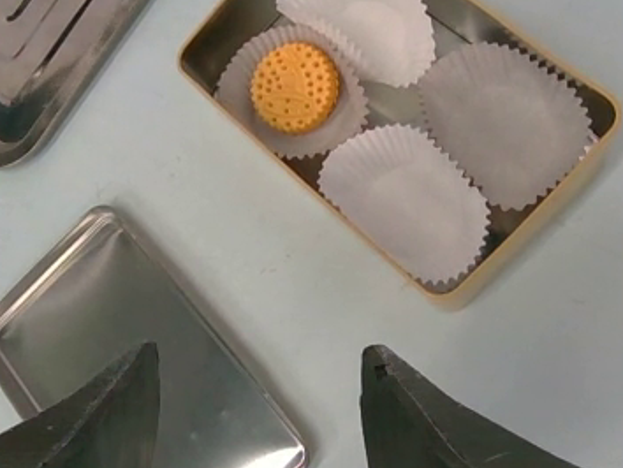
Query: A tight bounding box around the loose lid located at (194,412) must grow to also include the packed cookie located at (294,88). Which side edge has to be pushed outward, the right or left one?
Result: Right.
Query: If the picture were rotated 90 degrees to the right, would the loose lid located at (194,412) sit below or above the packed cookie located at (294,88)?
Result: Above.
